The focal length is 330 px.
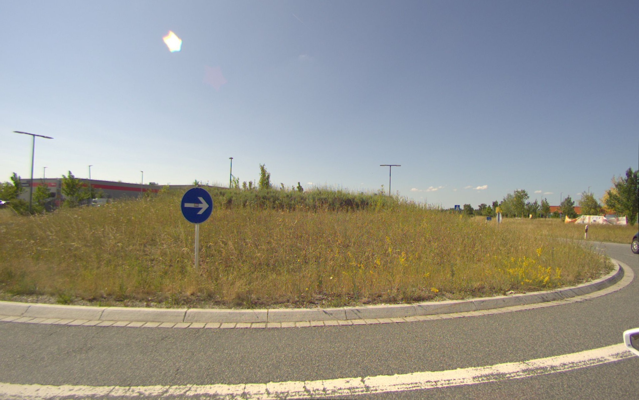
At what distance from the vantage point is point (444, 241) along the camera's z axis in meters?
8.92

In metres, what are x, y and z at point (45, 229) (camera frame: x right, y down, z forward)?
(-7.80, 0.73, 9.24)

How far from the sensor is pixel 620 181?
138 feet

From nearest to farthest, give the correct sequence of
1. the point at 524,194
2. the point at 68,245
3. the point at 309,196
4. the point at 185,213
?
the point at 185,213 → the point at 68,245 → the point at 309,196 → the point at 524,194

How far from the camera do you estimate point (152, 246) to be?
740 centimetres

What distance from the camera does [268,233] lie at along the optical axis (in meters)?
8.33

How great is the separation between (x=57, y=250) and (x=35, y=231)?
3639 mm

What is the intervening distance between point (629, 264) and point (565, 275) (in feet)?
13.6

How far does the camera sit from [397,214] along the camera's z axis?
1151 centimetres

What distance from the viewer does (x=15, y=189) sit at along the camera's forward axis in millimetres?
58157

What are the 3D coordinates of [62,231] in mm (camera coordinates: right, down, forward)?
(-6960, 742, 8801)

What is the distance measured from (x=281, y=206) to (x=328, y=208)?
1.68 metres

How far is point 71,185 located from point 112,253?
193 feet

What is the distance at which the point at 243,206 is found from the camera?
1010 centimetres

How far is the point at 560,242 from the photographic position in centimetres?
1026

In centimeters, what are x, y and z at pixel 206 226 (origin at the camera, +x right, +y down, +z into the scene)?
(-300, 60, 853)

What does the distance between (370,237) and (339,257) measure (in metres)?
1.47

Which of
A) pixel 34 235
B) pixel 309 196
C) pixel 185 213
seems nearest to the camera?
pixel 185 213

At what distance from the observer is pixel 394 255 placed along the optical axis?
7.08 meters

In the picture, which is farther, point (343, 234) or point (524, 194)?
point (524, 194)

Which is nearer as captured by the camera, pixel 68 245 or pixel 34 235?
pixel 68 245

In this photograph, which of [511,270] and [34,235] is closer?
[511,270]

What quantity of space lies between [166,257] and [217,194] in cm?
577
